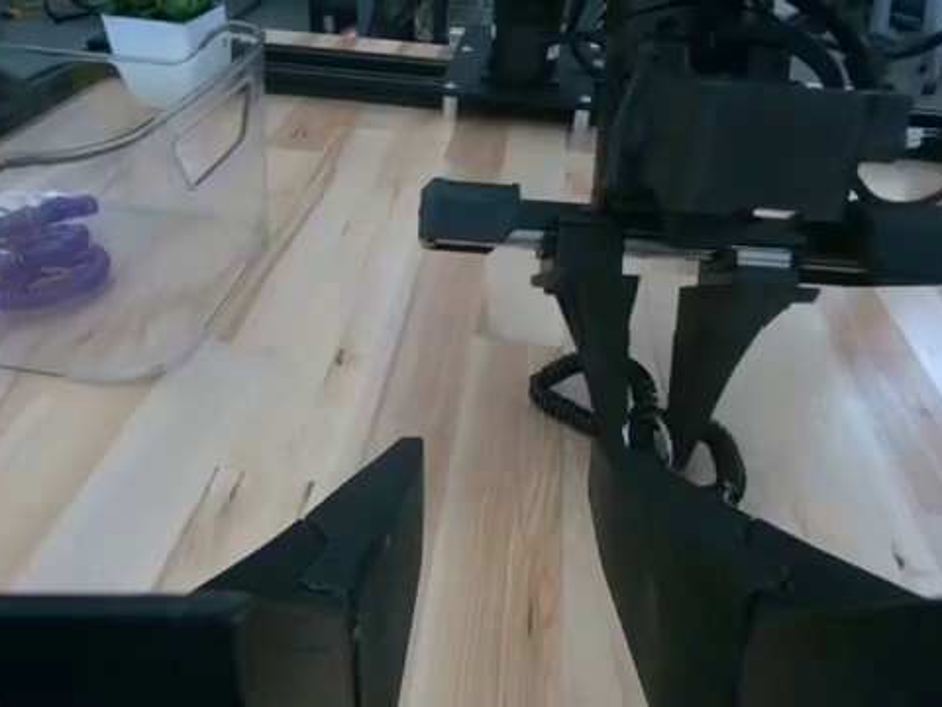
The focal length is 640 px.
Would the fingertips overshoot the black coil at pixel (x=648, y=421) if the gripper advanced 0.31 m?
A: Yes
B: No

A

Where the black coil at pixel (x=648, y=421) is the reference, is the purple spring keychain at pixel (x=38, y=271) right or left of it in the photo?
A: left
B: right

A

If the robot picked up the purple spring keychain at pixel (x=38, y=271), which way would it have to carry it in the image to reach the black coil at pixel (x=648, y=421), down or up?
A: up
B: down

B

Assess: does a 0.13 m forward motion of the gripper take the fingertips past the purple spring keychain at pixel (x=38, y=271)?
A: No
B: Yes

A

